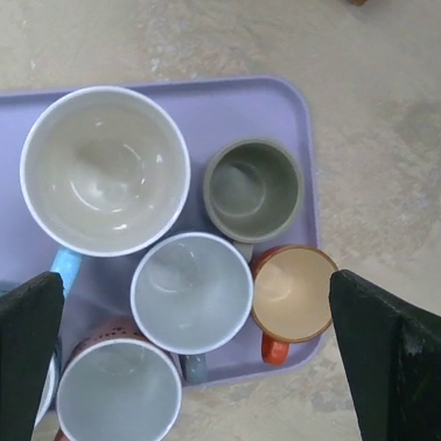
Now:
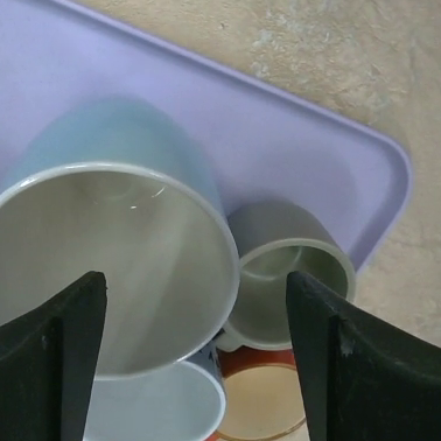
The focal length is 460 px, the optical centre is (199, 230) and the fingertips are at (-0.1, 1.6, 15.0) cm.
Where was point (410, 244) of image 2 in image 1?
[340, 145]
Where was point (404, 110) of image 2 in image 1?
[267, 61]
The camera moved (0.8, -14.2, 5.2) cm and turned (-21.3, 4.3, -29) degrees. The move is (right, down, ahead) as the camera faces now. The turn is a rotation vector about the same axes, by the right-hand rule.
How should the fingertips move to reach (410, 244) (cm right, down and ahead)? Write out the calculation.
Same point in image 1: (340, 145)
Lens distortion: small
Corrected for the turn = (340, 145) rotated by (21.3, -4.3, 29) degrees = (388, 43)
Disparity in y = 43 − 244 = -201 px
Pixels from centre = 43 − 230 = -187 px
Depth = (focal length × move down − pixels from centre × move ahead) / disparity = (460 × (-14.2) − (-187) × 5.2) / (-201) = (-6532 − (-972.4)) / (-201) = -5559.6 / (-201) = 27.7 cm
Right of the camera = (x − centre x) × depth / focal length = (410 − 199) × 27.7 / 460 = 12.7 cm
Down from the camera = (y − centre y) × depth / focal length = (244 − 230) × 27.7 / 460 = 0.8 cm
Offset = (right, down, depth) − fingertips = (12.7, 0.8, 27.7) − (-0.1, 1.6, 15.0) = (12.8, -0.8, 12.7) cm
Between the fingers? no
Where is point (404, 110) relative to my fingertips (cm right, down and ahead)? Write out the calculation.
Same point in image 1: (267, 61)
Lens distortion: small
Corrected for the turn = (267, 61) rotated by (21.3, -4.3, 29) degrees = (380, -99)
Disparity in y = -99 − 110 = -209 px
Pixels from centre = -99 − 230 = -329 px
Depth = (focal length × move down − pixels from centre × move ahead) / disparity = (460 × (-14.2) − (-329) × 5.2) / (-209) = (-6532 − (-1710.8)) / (-209) = -4821.2 / (-209) = 23.1 cm
Right of the camera = (x − centre x) × depth / focal length = (404 − 199) × 23.1 / 460 = 10.3 cm
Down from the camera = (y − centre y) × depth / focal length = (110 − 230) × 23.1 / 460 = -6.0 cm
Offset = (right, down, depth) − fingertips = (10.3, -6.0, 23.1) − (-0.1, 1.6, 15.0) = (10.4, -7.6, 8.1) cm
Between the fingers? no
